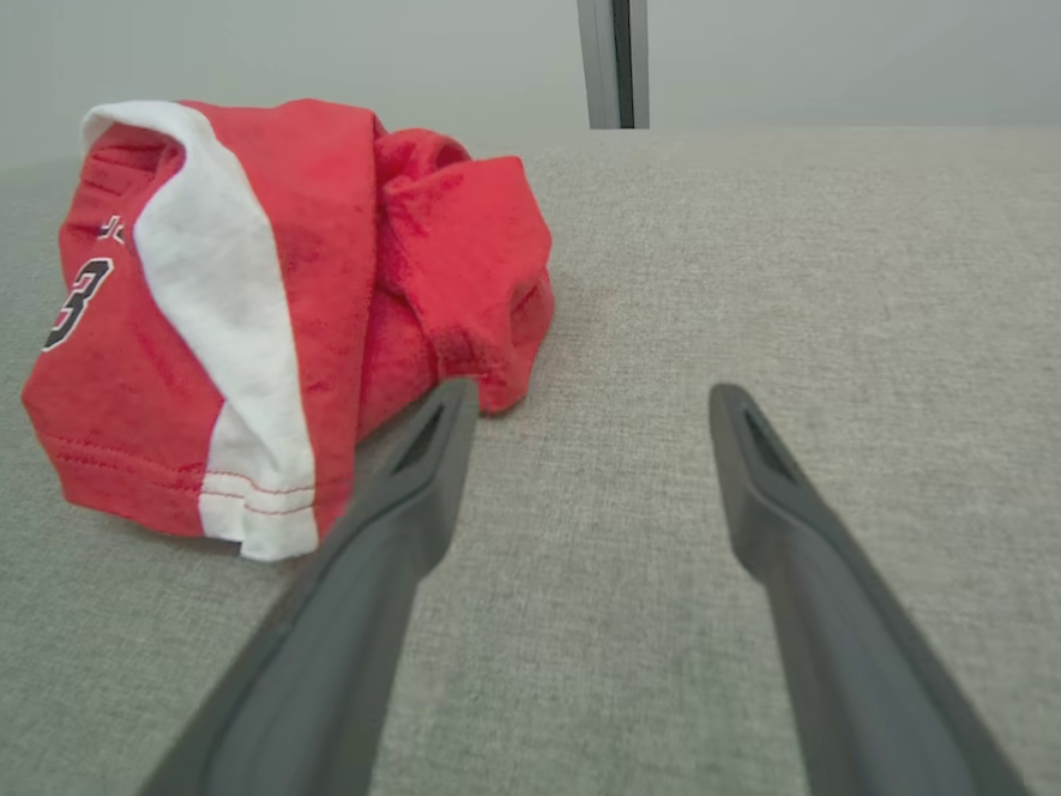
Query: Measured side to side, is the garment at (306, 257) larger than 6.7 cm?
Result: Yes
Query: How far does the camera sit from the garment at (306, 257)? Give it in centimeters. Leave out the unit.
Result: 15.5
